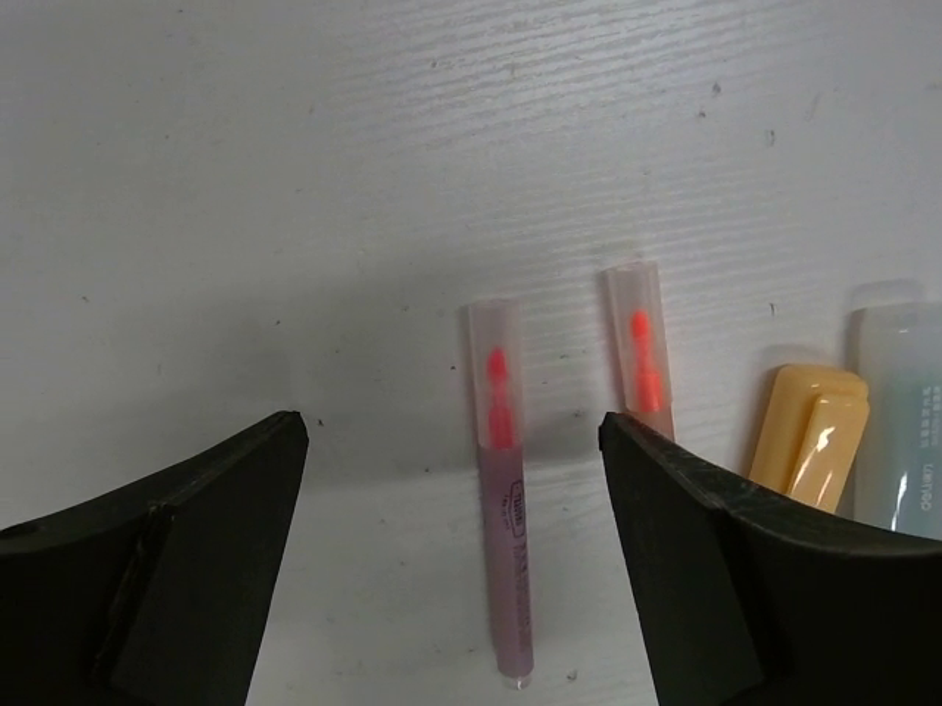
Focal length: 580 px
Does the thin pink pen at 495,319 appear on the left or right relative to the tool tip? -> The answer is right.
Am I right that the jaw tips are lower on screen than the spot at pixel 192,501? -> No.
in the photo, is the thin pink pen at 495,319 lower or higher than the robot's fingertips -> In the photo, the thin pink pen at 495,319 appears higher than the robot's fingertips.
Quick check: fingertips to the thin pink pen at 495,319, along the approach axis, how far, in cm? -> Estimated 2.2 centimeters.
